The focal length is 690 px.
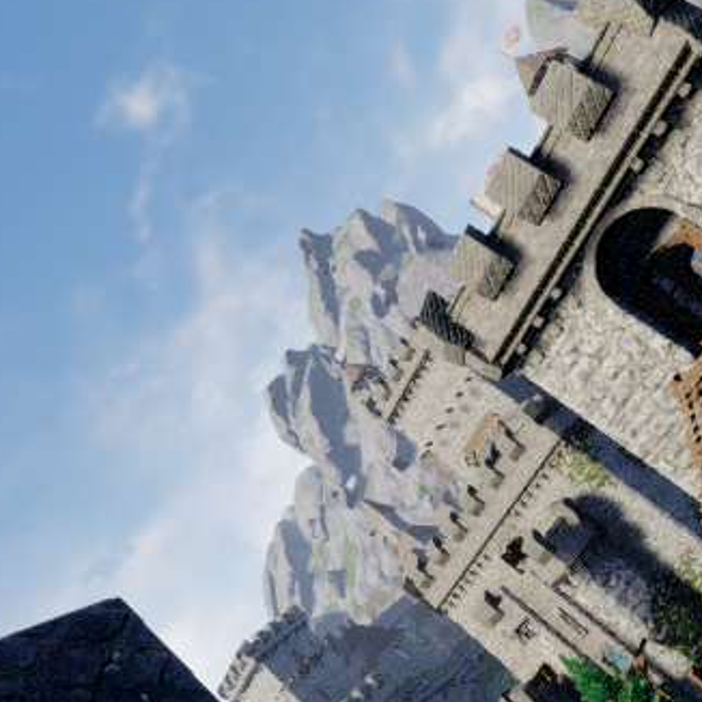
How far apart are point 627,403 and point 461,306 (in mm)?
5810

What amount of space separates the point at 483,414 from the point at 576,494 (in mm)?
16225

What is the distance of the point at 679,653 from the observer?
43068mm

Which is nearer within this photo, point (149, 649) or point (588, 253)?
point (149, 649)

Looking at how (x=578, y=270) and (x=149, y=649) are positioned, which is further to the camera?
(x=578, y=270)

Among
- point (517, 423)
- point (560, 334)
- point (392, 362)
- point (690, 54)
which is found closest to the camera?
point (690, 54)

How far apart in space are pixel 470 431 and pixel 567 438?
17.3m

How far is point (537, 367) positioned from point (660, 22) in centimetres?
956

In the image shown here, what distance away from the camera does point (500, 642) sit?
54450 mm

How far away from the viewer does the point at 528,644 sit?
53.0 meters

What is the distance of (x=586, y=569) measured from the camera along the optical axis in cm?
4624

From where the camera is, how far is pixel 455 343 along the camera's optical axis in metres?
21.7

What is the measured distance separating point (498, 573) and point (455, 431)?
1607 cm

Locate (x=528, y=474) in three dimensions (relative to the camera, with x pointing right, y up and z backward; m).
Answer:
(13.42, -9.45, -50.34)

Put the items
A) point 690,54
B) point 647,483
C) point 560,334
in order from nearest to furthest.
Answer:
point 690,54, point 560,334, point 647,483

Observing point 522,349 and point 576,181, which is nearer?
point 576,181

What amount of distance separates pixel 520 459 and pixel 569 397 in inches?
1224

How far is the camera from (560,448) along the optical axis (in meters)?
49.0

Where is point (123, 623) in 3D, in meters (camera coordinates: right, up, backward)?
(-0.85, -1.03, -2.54)

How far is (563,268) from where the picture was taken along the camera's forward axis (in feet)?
65.5

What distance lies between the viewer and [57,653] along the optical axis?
7.41 feet

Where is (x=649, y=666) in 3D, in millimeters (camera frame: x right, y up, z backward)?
(20195, -21367, -43724)

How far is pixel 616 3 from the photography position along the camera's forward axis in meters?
17.8
